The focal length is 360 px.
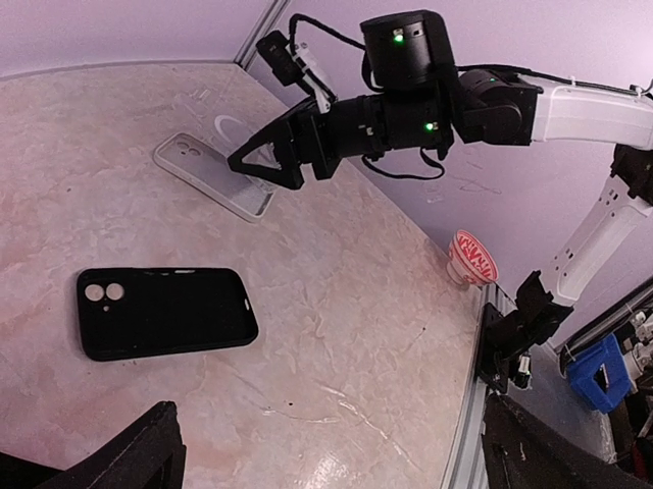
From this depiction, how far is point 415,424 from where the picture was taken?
13.64 inches

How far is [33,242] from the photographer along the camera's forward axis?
0.752 ft

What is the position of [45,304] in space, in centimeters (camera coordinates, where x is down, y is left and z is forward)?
(4.4, 21.2, 21.0)

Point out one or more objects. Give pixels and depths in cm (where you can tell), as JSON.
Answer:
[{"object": "pale white-rimmed slab", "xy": [210, 175], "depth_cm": 40.9}, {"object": "red-and-white cup", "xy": [473, 256]}, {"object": "black phone", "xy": [163, 312], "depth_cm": 27.0}]

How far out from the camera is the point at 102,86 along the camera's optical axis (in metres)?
0.402

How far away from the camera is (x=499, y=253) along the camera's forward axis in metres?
0.703

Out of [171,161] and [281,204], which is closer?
[171,161]

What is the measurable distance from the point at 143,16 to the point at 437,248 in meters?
0.669

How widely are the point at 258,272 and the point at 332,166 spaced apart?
131 mm

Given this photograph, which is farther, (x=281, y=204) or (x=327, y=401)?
(x=281, y=204)

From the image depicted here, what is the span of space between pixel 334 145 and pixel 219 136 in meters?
0.238

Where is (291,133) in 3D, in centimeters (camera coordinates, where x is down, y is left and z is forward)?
(-9.8, 3.2, 30.9)

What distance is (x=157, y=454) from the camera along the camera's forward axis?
0.257 feet

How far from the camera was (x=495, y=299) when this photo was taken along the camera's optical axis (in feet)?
2.223

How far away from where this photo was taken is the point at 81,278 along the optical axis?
0.782 ft

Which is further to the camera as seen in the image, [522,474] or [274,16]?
[274,16]

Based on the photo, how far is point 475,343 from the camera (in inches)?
20.66

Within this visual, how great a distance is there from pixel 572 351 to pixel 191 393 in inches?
31.76
